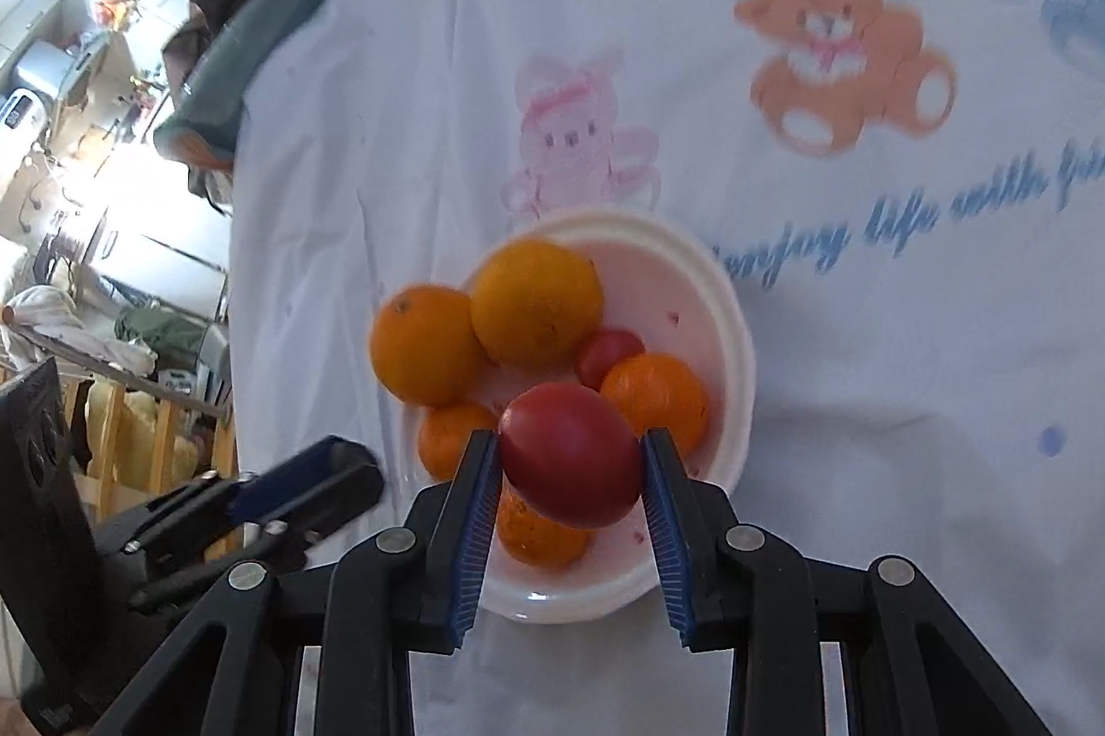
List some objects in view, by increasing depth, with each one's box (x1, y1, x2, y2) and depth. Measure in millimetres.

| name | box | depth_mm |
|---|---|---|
| small red tomato | [499, 383, 643, 530] | 107 |
| orange fruit | [600, 352, 708, 457] | 183 |
| orange fruit | [496, 483, 593, 570] | 195 |
| small red tomato | [575, 329, 645, 391] | 219 |
| orange fruit | [471, 238, 604, 372] | 220 |
| white bowl | [400, 207, 755, 623] | 227 |
| orange fruit | [369, 284, 486, 406] | 236 |
| orange fruit | [417, 402, 497, 481] | 243 |

